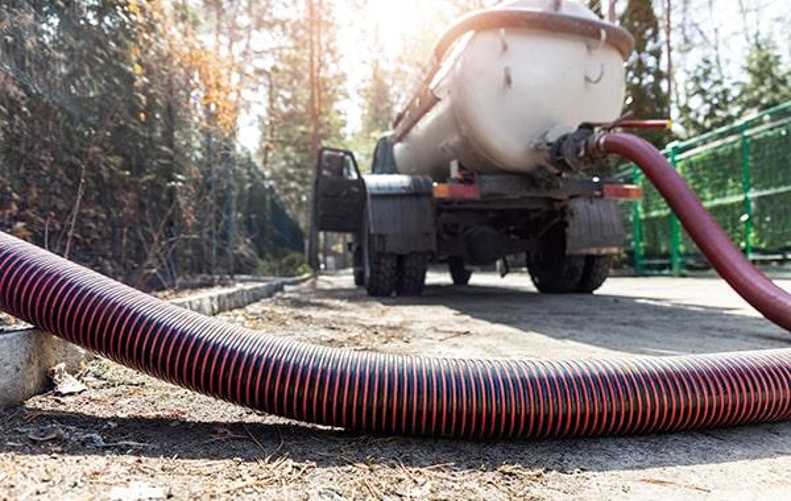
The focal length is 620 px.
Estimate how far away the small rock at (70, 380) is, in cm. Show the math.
Endpoints: (53, 366), (80, 393)
True size ≈ 13.0 cm
Size in pixels = sqrt((80 - 53)^2 + (393 - 366)^2) = 38 px
Distance = focal length * true size / size in pixels = 620 * 13.0 / 38 = 212.1 cm
